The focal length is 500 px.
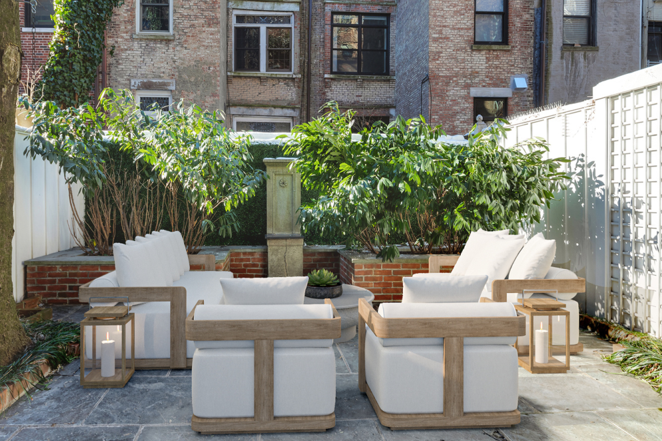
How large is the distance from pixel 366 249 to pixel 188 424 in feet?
13.3

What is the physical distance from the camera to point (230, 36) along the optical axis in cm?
1203

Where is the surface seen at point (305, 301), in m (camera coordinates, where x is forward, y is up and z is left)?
(4.70, -0.75, 0.25)

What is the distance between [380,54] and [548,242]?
970cm

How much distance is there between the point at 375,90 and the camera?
12954 millimetres

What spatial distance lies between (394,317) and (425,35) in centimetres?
964

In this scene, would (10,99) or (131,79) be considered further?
(131,79)

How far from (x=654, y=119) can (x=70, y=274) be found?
20.5 ft

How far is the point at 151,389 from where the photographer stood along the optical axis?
3.49 meters

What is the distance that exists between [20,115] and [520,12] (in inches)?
417

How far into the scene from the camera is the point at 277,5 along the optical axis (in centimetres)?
1214

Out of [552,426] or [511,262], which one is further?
[511,262]

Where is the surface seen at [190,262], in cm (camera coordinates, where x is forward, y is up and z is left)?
(569, -48, 165)

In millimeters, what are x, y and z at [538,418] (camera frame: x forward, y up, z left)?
(3247, -1210, -1256)

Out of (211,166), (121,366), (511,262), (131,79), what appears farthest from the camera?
(131,79)

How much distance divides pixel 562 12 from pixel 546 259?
31.2ft

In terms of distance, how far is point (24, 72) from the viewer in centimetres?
991

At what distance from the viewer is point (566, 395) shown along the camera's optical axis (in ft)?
11.9

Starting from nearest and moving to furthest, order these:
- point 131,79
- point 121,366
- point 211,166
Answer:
1. point 121,366
2. point 211,166
3. point 131,79

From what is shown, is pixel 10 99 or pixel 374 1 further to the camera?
pixel 374 1

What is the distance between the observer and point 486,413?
10.1 feet

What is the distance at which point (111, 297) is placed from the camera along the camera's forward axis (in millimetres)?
3640

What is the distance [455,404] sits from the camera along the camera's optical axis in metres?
3.03
